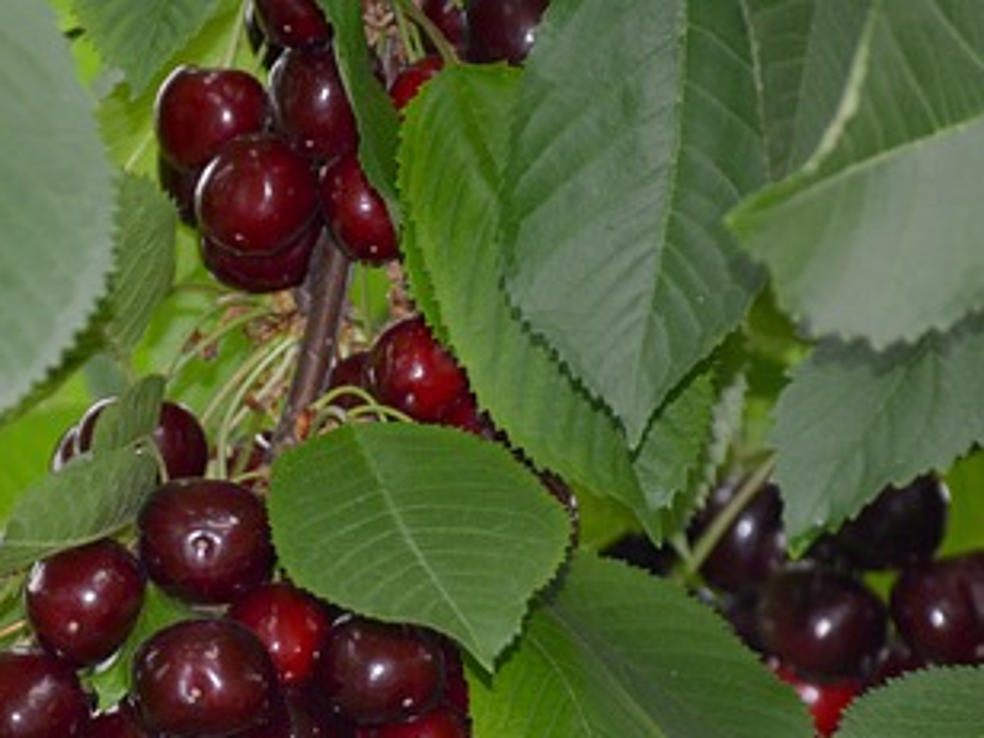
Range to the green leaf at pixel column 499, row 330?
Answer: Around 609 mm.
